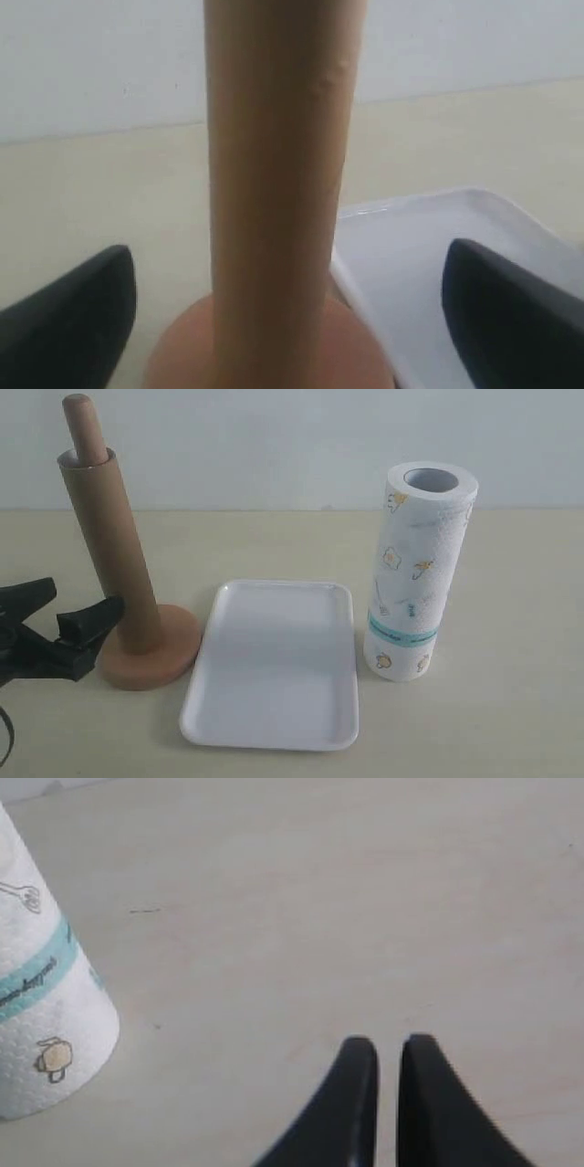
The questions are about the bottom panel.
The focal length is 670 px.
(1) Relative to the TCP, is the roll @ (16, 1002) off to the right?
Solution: No.
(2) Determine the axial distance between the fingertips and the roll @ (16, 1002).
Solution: 0.178 m.
